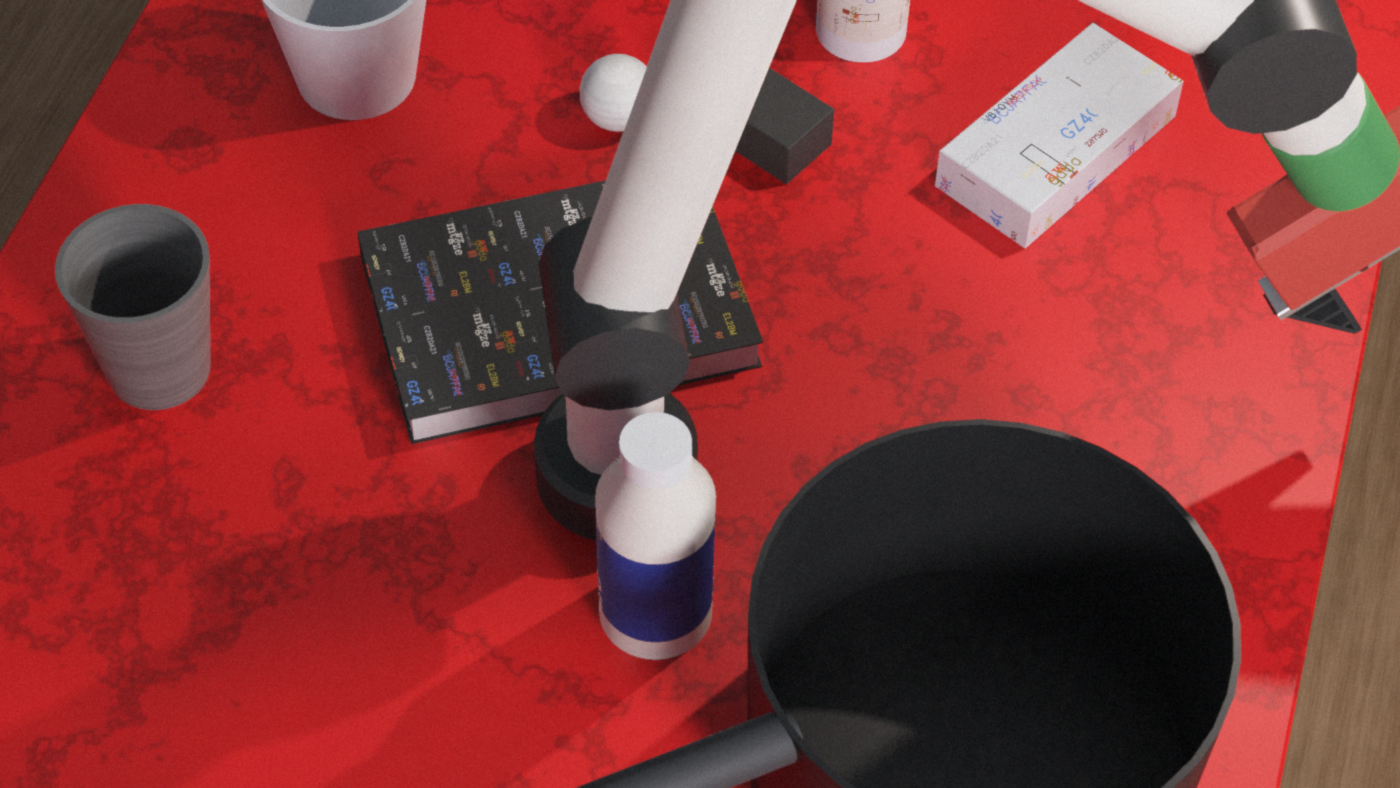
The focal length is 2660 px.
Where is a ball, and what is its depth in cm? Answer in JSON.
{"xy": [611, 90], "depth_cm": 135.4}
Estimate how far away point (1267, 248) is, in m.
1.128
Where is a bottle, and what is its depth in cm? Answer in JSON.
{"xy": [655, 541], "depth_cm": 112.1}
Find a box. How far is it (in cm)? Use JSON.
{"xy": [1058, 134], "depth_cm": 134.9}
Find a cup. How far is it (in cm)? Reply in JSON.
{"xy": [136, 282], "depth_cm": 127.5}
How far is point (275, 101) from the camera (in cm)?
139.4
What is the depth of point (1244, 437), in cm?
127.5
